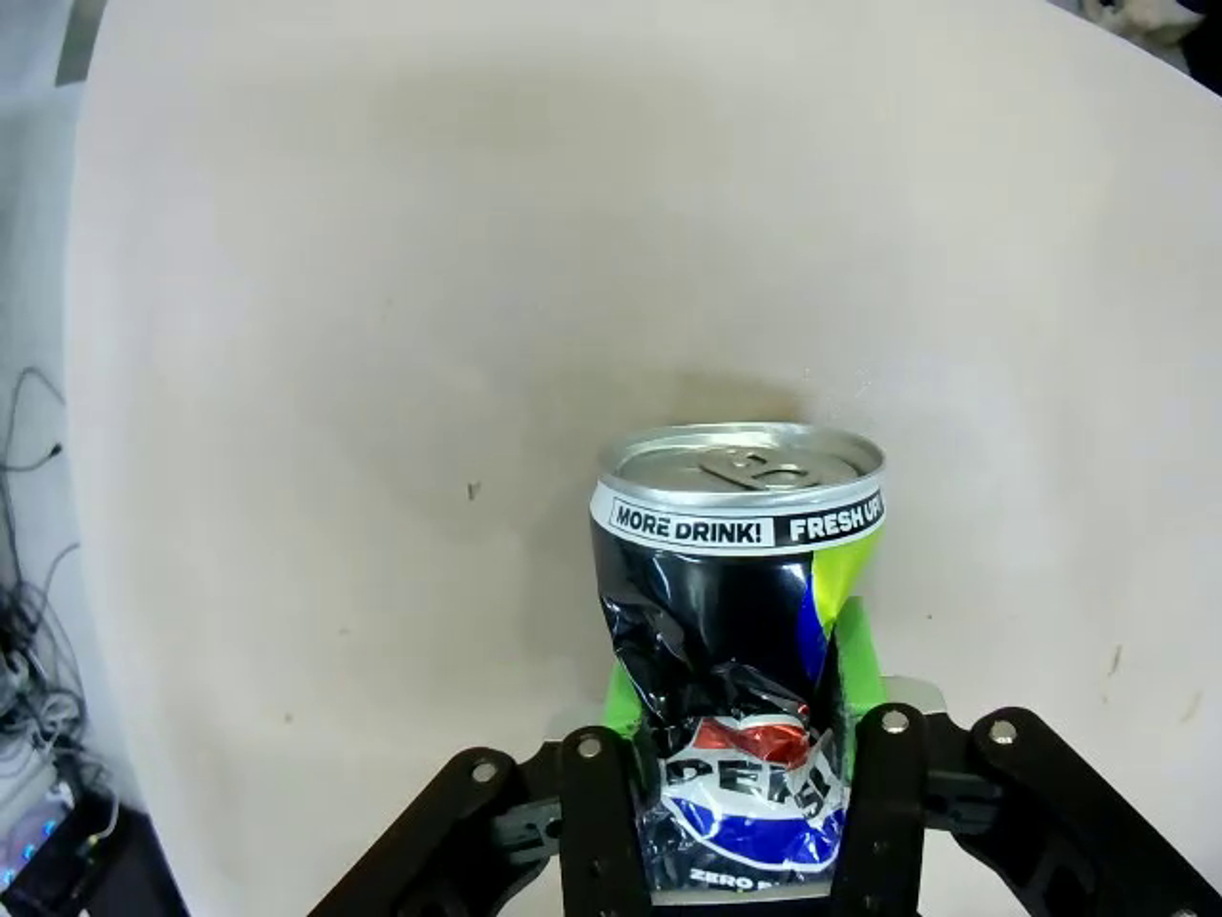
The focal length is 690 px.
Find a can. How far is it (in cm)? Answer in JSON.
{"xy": [736, 530], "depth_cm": 10.5}
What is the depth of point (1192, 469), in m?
0.15
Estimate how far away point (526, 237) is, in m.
0.14
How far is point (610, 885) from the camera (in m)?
0.08
